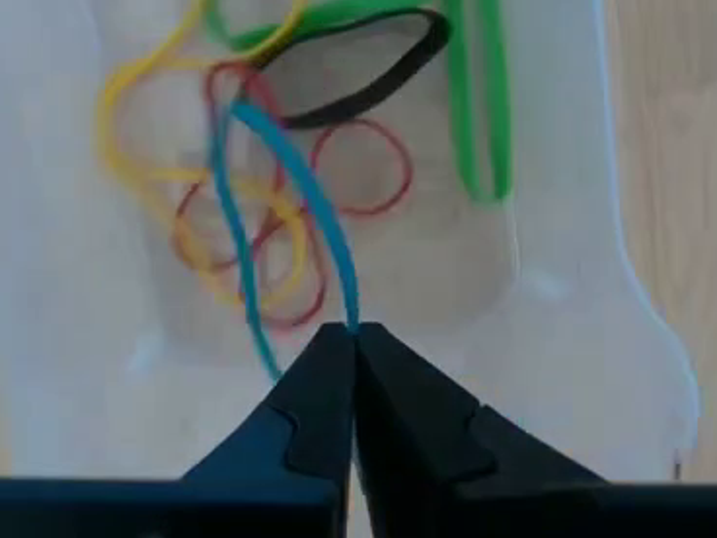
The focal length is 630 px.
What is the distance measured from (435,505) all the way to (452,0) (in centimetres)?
14.6

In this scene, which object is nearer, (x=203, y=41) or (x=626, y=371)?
(x=203, y=41)

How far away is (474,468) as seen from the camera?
2.50 inches

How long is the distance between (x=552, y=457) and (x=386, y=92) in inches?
5.19

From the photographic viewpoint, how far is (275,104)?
0.603 ft

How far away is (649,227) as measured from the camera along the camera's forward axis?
0.669 ft

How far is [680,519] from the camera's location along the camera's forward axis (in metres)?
0.04

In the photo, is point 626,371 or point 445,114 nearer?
point 445,114

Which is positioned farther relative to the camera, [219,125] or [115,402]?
[115,402]

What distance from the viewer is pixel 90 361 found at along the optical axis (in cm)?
20.4

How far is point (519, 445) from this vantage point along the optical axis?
69 mm

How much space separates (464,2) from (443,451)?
0.14 meters

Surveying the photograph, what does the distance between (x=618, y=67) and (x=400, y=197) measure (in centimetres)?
7.4

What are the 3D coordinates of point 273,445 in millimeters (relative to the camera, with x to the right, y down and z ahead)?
(-9, 18, 65)

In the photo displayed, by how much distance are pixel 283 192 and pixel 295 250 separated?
0.73 inches

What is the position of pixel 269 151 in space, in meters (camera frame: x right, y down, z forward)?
(-0.027, -0.036, 0.187)

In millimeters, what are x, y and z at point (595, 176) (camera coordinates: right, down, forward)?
(71, -28, 199)

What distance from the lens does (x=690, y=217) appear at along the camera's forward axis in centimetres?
20.4

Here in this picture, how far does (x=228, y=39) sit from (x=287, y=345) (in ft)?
0.32

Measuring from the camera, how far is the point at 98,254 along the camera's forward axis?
195 mm

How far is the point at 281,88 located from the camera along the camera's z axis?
0.599 ft
